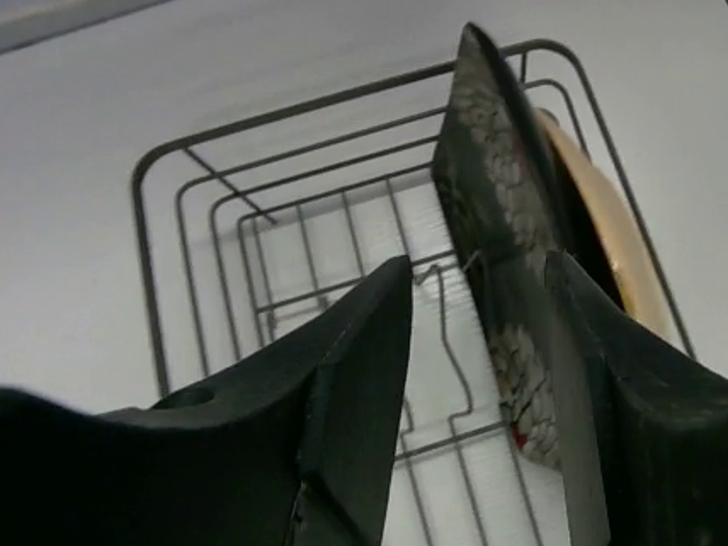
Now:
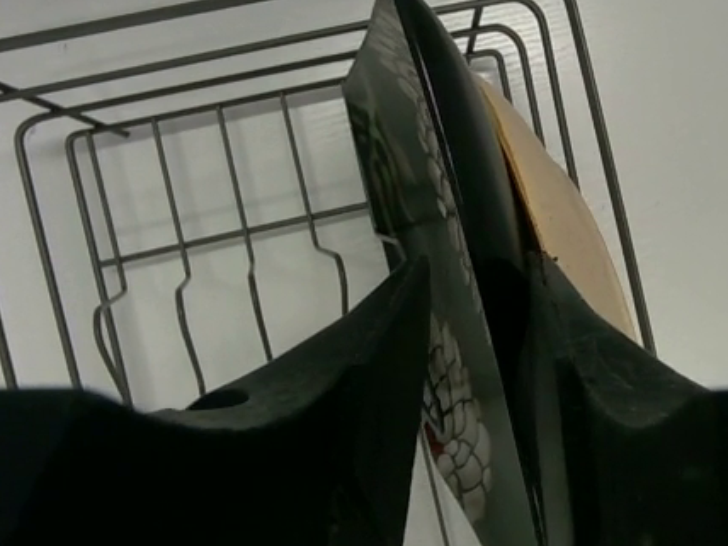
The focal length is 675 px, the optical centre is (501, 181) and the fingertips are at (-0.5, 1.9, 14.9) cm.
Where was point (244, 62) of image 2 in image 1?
[360, 145]
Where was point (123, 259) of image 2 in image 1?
[274, 306]
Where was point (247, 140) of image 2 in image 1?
[364, 219]
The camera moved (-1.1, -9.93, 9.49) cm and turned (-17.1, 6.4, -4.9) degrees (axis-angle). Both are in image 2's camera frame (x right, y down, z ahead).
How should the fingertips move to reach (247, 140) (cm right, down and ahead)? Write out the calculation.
Match in image 1: (364, 219)
Lens distortion: small
Without the rotation = (364, 219) rotated by (17.1, -6.4, 4.9) degrees = (283, -4)
Shift in y = -4 - 140 = -144 px
Pixels from centre = -4 - 181 = -185 px
Depth = (focal length * move down - pixels from centre * move ahead) / shift = (675 * (-9.93) - (-185) * 9.49) / (-144) = (-6702.75 - (-1755.65)) / (-144) = -4947.1 / (-144) = 34.4 cm
Right of the camera = (x - centre x) * depth / focal length = (247 - 501) * 34.4 / 675 = -12.9 cm
Down from the camera = (y - centre y) * depth / focal length = (140 - 181) * 34.4 / 675 = -2.1 cm
Offset = (right, down, depth) - fingertips = (-12.9, -2.1, 34.4) - (-0.5, 1.9, 14.9) = (-12.4, -4.0, 19.5) cm
Would the fingertips close on that exact spot? no
